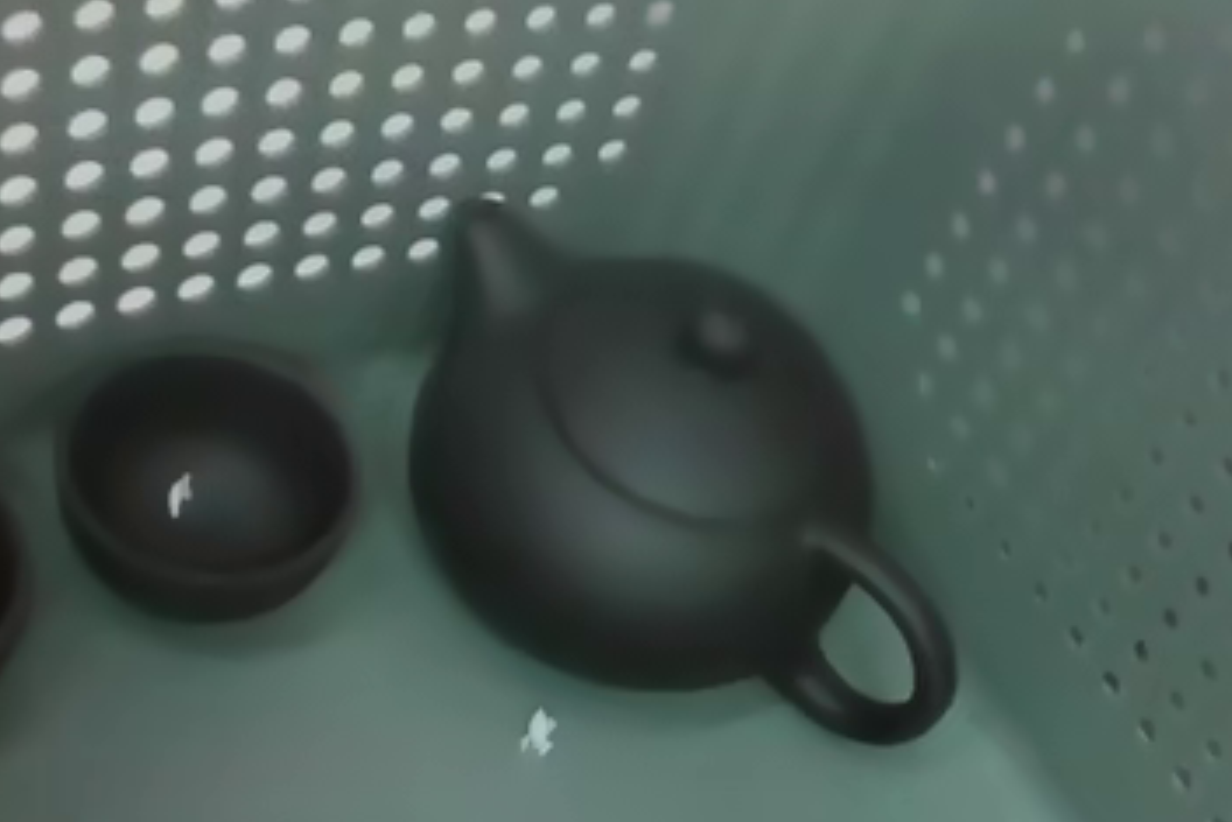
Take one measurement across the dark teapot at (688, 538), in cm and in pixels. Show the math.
Actual span ~ 6.9 cm
Edge pixels: (654, 686), (748, 284)
Span in the image = sqrt((748 - 654)**2 + (686 - 284)**2) = 413 px
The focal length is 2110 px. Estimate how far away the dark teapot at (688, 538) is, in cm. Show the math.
Depth = focal length * actual span / span in the image = 2110 * 6.9 / 413 = 35.3 cm
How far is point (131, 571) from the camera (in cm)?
33.1
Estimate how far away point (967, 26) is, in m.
0.332
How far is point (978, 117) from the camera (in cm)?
33.7
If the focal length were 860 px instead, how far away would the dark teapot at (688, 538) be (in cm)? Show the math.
Depth = focal length * actual span / span in the image = 860 * 6.9 / 413 = 14.4 cm
